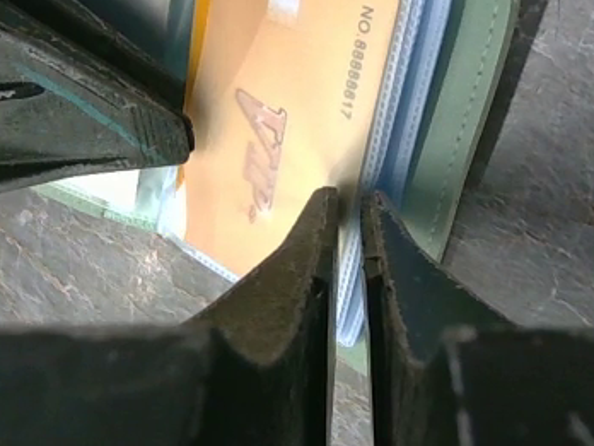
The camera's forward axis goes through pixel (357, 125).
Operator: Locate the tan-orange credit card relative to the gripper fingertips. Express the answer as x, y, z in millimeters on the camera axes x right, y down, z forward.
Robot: (-12, -39, -2)
